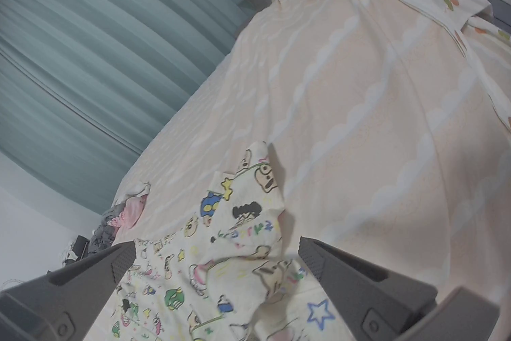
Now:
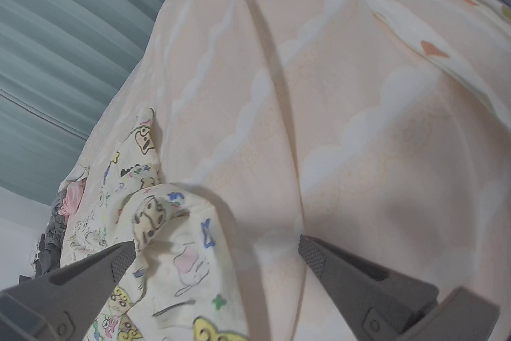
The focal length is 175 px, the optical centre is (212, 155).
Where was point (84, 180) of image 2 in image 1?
[144, 196]
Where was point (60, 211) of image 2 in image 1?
[110, 222]
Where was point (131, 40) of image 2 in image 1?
[194, 64]
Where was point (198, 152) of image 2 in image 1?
[354, 198]
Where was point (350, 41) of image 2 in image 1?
[477, 119]
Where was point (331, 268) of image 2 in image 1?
on the gripper
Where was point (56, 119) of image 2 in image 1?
[113, 131]
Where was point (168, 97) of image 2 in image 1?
[305, 136]
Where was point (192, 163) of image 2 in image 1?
[347, 208]
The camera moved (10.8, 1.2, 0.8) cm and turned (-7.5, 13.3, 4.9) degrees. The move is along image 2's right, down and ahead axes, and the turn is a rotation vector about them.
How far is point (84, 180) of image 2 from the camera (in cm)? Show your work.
Match in image 1: (144, 196)
Lens distortion: too large to triangulate
Depth by eye ≈ 62.3 cm
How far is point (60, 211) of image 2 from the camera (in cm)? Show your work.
Match in image 1: (110, 222)
Lens distortion: too large to triangulate
Depth by eye ≈ 68.7 cm
